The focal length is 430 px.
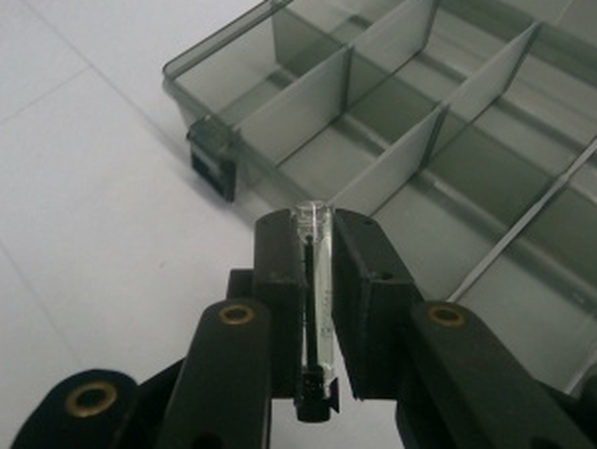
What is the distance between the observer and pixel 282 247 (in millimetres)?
88

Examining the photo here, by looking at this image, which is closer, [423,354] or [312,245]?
[423,354]

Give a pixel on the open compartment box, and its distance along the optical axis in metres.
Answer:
[488,138], 0.158 metres

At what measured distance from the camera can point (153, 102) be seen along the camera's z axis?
0.227 metres

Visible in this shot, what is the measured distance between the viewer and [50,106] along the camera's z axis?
0.229m

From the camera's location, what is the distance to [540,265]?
176 millimetres

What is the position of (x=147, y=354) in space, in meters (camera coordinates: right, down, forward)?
(-0.059, 0.051, 0.165)

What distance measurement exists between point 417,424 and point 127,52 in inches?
9.92

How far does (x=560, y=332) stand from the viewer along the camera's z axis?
0.165 meters

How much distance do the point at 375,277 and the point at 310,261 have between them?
0.77 inches

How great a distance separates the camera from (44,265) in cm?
18.4

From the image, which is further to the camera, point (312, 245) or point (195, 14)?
point (195, 14)

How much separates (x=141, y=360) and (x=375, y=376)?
0.118 metres

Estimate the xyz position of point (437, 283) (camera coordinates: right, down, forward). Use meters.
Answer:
(0.055, 0.023, 0.175)

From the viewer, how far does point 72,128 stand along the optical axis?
22.0 cm

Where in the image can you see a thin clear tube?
(316, 287)

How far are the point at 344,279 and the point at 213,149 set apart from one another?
0.105 meters

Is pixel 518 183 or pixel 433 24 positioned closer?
pixel 518 183

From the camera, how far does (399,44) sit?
21.4cm
